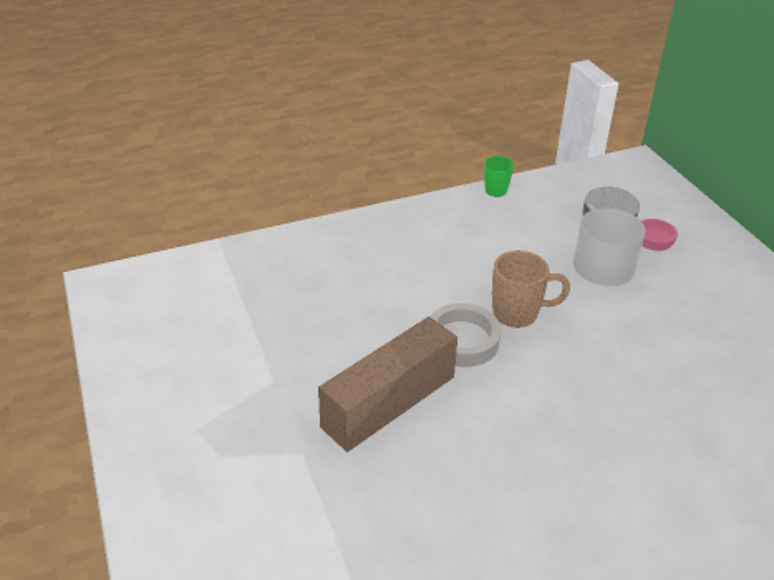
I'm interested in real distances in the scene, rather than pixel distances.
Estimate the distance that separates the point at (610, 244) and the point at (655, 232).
0.176 meters
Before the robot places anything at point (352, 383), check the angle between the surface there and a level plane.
0°
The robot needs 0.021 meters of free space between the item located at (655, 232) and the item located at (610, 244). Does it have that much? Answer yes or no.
yes
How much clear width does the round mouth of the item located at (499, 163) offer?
0.045 meters
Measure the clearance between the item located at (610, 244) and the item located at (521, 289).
0.084 meters
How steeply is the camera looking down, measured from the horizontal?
41°
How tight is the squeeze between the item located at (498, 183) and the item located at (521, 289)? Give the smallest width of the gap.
0.243 meters
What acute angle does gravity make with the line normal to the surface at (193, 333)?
0°
